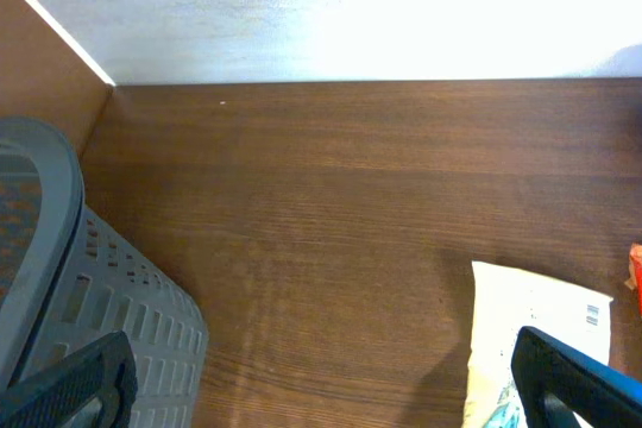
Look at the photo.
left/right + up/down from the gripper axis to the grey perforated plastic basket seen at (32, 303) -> left by 0.127 meters; down by 0.036 meters
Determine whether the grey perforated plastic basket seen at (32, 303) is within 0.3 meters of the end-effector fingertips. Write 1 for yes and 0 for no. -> 1
